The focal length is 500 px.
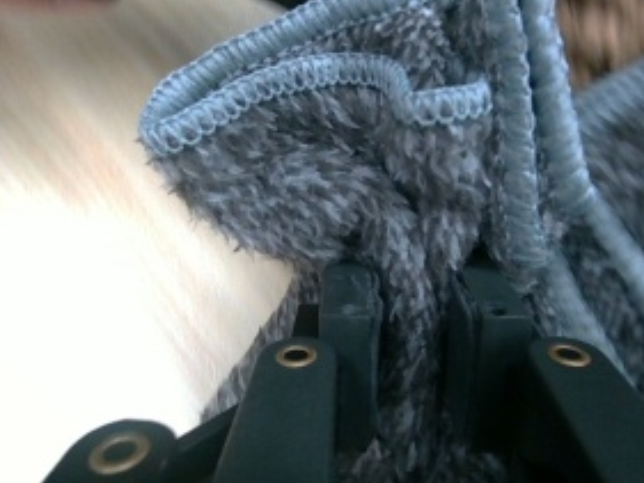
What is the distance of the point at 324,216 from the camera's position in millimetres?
91

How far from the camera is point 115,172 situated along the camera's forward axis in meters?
0.149

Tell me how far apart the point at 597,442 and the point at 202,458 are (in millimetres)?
48

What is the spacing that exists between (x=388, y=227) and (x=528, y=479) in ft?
0.147

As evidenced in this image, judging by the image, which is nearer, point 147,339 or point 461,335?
point 461,335

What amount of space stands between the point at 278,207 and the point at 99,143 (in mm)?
85

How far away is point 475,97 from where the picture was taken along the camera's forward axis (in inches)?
3.31

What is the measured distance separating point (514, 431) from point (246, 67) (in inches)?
3.05

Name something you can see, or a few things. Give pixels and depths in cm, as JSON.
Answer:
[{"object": "grey-blue fleecy cloth", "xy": [413, 165], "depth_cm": 8.8}]

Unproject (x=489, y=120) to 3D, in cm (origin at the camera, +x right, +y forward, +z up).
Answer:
(2.9, 8.5, 2.1)

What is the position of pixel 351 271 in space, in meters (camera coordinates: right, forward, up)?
(0.005, 0.088, -0.005)

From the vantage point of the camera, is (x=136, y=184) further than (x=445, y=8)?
Yes

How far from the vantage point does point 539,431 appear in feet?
0.208

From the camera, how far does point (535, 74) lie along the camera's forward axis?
86 millimetres

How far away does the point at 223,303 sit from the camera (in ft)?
0.461

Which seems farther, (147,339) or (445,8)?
(147,339)

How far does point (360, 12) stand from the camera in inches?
3.54

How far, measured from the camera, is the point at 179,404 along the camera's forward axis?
132 millimetres
